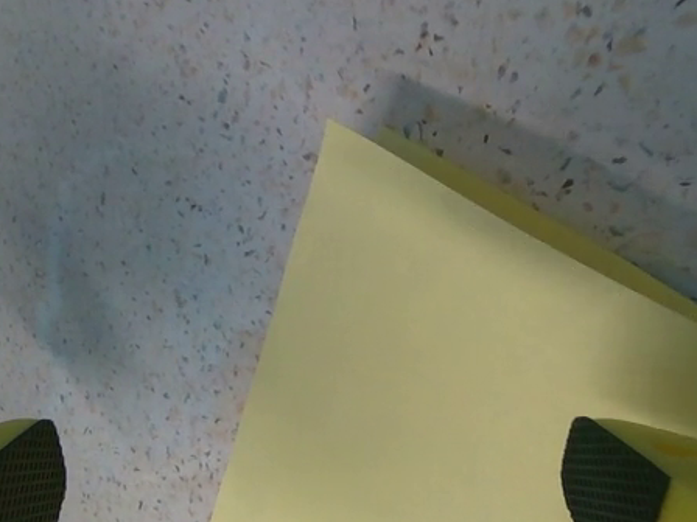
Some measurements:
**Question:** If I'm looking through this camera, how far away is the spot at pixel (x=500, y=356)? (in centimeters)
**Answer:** 13.4 centimeters

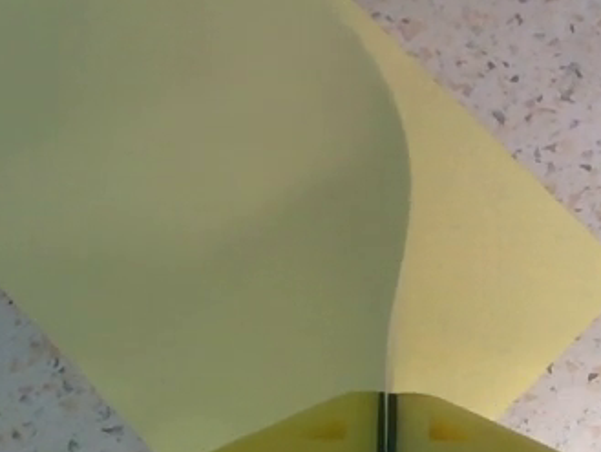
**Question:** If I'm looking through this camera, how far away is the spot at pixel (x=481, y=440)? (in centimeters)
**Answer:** 7.6 centimeters

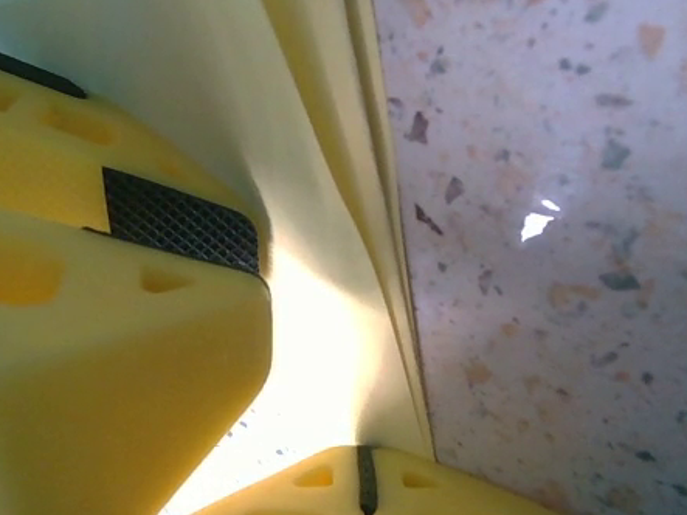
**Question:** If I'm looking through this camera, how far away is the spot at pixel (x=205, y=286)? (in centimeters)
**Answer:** 6.6 centimeters

